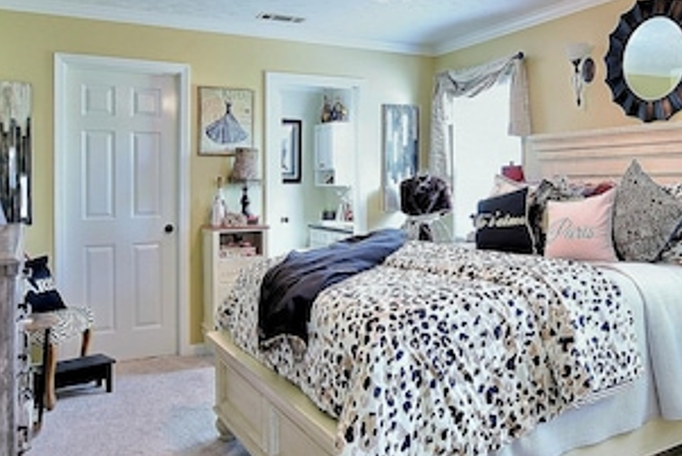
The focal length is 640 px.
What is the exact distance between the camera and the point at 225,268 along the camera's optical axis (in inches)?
198

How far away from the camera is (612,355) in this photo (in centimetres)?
231

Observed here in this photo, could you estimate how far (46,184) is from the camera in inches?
186

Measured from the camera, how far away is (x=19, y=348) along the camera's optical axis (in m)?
1.98

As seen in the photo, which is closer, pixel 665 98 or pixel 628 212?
pixel 628 212

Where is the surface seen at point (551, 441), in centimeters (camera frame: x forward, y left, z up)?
(232, -78, -77)

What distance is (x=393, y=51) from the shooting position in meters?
5.54

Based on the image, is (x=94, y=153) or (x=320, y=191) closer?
(x=94, y=153)

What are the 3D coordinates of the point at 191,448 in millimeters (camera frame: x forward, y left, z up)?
(3351, 673, -1032)

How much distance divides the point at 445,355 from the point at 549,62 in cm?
307

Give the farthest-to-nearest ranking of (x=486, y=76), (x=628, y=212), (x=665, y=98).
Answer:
(x=486, y=76), (x=665, y=98), (x=628, y=212)

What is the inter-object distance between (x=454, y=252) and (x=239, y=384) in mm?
1161

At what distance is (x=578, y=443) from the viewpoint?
239cm

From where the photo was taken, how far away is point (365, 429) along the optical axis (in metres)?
1.92

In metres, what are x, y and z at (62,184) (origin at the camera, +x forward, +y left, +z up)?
(4.79, 1.85, 0.32)

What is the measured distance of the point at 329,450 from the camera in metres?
2.16

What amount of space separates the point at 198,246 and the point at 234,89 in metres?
1.22

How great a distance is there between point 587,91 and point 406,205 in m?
1.47

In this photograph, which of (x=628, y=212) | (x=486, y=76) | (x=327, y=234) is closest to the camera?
(x=628, y=212)

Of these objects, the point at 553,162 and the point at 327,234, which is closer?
the point at 553,162

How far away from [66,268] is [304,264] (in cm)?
263

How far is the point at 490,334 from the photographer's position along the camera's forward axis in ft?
7.06

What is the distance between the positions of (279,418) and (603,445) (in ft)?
4.16
